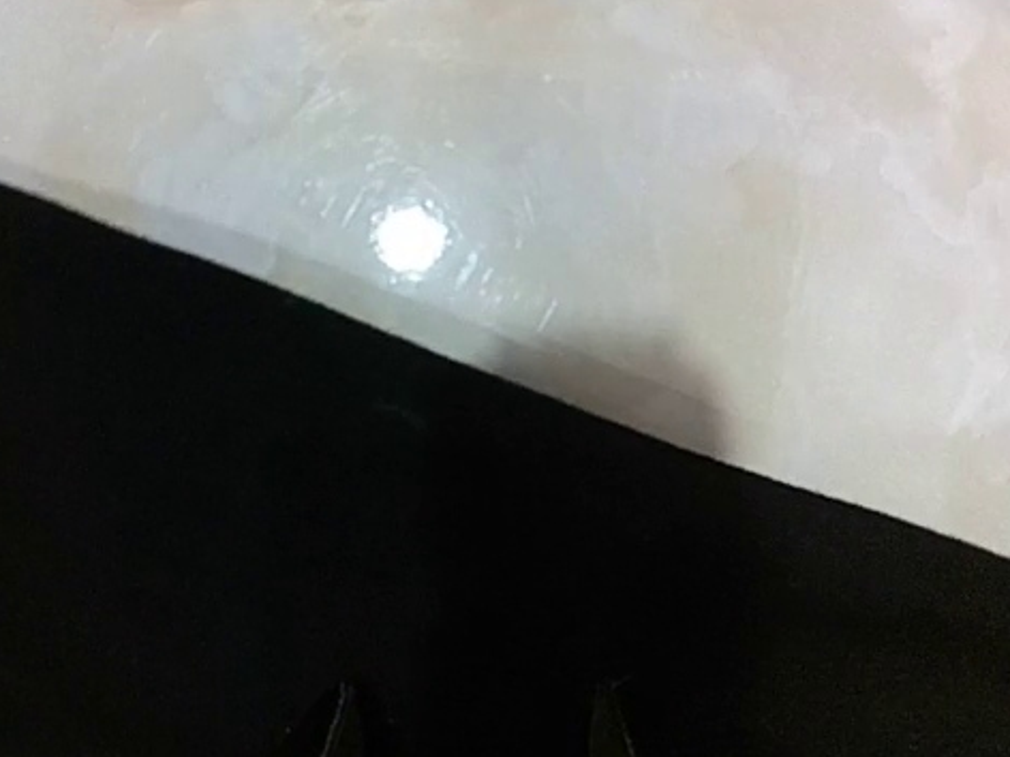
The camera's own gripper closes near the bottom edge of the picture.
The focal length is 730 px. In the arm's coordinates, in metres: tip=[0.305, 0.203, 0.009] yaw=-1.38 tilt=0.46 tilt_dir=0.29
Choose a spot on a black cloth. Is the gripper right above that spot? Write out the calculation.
Black cloth: at (114, 497)
Spot straight below the gripper: (476, 722)
Offset right in the image ≈ -0.052 m
Offset up in the image ≈ 0.032 m
Image right, in the arm's axes = (cos(yaw), sin(yaw)) = (cos(-1.38), sin(-1.38)) = (0.190, -0.982)
Image up, in the arm's axes = (-sin(yaw), cos(yaw)) = (0.982, 0.190)
Move = offset right × image right + offset up × image up = -0.052 × (0.190, -0.982) + 0.032 × (0.982, 0.190) = (0.022, 0.057) m
New position = tip + move = (0.305, 0.203) + (0.022, 0.057) = (0.327, 0.260) m
Length of the move = √(0.022² + 0.057²) = 0.061 m
Lined up (within 0.02 m)? 0.061 ≥ 0.02, so no
